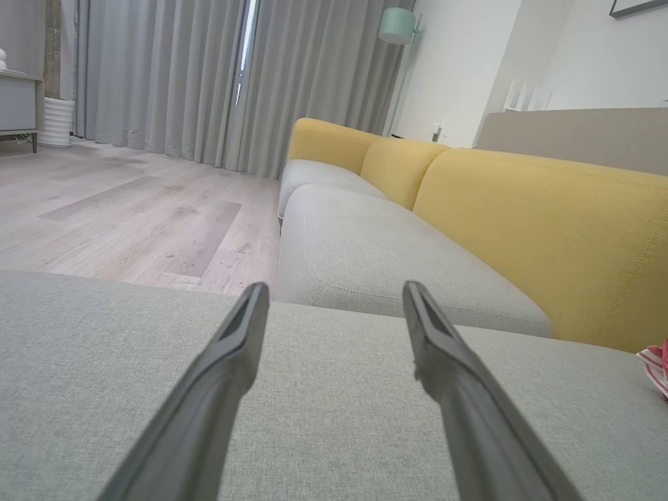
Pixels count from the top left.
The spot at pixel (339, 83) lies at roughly 3.43 meters from the camera.
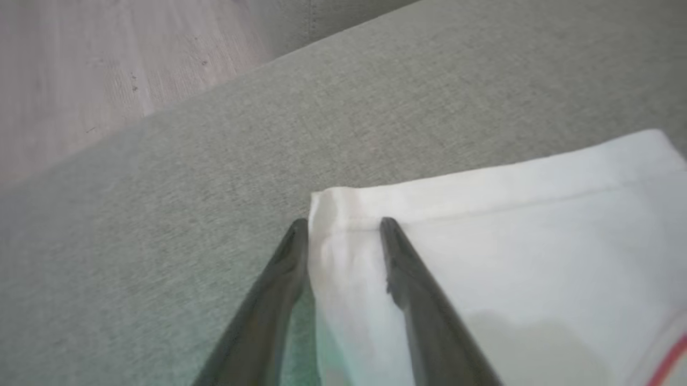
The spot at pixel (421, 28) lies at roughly 0.13 meters from the camera.
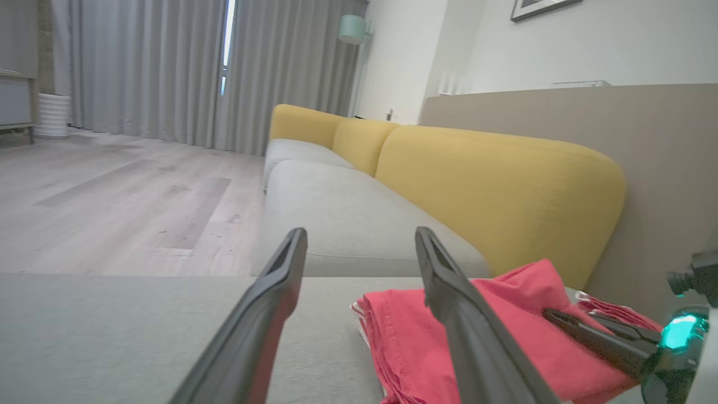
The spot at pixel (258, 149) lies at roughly 3.38 meters from the camera.
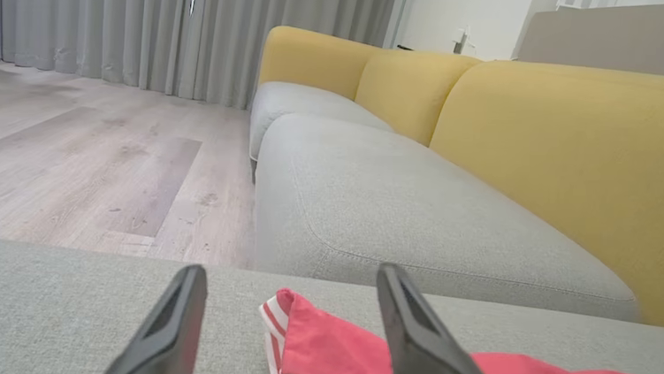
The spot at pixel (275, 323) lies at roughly 0.24 meters from the camera.
